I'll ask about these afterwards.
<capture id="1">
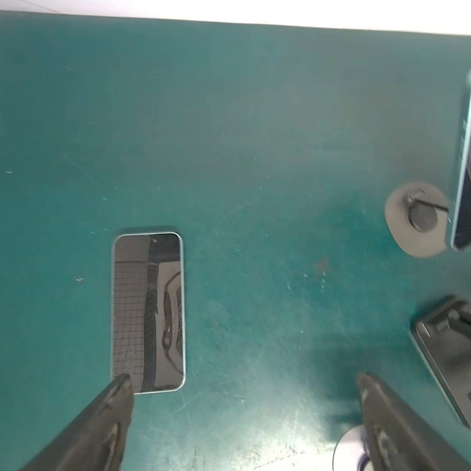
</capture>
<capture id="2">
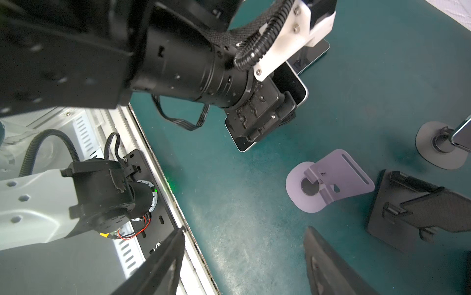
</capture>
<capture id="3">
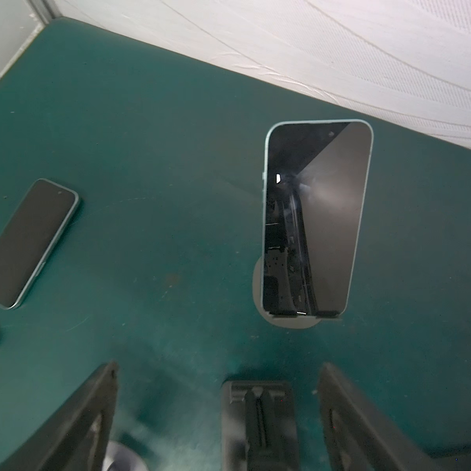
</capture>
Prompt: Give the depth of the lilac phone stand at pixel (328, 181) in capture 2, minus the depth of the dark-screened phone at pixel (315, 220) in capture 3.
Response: 53 millimeters

